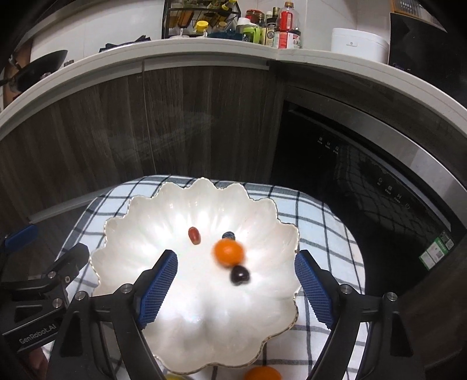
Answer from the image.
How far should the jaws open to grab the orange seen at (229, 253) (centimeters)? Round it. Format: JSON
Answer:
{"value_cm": 4}
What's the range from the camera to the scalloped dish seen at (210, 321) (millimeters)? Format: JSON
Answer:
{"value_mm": 192}
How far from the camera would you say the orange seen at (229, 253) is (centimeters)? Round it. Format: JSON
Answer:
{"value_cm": 24}
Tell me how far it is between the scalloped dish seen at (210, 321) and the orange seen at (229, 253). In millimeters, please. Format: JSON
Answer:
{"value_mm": 99}
